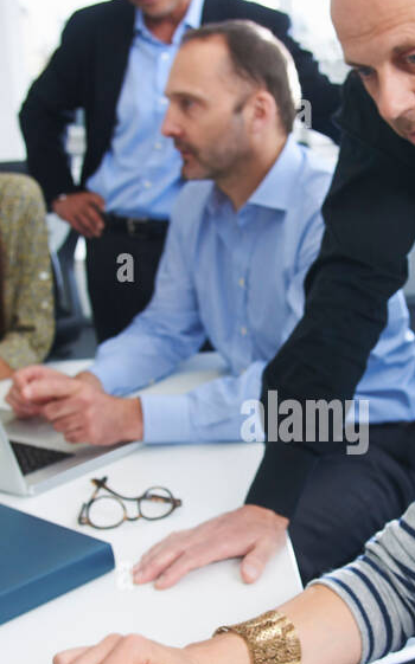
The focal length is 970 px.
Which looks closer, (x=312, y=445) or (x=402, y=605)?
(x=402, y=605)

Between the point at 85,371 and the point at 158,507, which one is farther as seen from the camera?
the point at 85,371

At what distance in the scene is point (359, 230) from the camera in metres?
1.60

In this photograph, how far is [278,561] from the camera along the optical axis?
121 centimetres

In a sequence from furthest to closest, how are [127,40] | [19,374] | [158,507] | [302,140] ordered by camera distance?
[302,140]
[127,40]
[19,374]
[158,507]

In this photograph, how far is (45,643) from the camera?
3.37 feet

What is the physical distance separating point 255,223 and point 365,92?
501 mm

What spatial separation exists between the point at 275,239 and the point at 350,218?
439 millimetres

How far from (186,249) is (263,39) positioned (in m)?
0.47

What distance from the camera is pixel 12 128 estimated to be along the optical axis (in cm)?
723

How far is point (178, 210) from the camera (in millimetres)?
2302

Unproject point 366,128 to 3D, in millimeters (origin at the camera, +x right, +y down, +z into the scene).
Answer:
(264, -329, 1628)

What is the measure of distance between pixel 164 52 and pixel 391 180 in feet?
5.13

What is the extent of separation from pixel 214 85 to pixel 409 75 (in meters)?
0.81

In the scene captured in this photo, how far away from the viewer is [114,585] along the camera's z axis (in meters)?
1.15

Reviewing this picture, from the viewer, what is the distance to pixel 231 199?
7.13 ft

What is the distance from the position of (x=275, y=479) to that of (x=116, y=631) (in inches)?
14.4

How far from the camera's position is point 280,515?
4.23ft

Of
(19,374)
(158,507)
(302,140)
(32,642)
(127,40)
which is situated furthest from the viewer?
(302,140)

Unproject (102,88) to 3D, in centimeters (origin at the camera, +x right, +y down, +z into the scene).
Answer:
(-30, -71, 306)

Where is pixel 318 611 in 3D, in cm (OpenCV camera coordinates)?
(12, 30, 101)

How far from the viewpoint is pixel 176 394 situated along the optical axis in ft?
5.66

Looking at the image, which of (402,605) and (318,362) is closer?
(402,605)
